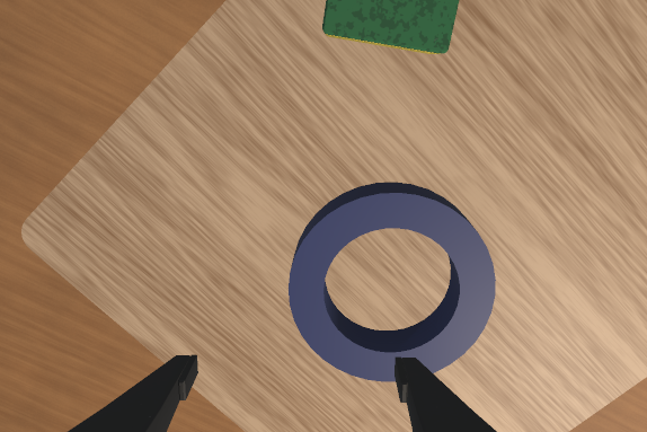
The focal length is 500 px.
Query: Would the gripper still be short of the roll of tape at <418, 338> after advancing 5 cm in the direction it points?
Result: Yes
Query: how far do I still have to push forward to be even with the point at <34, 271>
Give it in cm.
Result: 14.2
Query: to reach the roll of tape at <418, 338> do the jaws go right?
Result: Yes
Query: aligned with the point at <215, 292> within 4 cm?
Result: No
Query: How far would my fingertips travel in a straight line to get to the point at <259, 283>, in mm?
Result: 146
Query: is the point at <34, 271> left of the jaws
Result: Yes
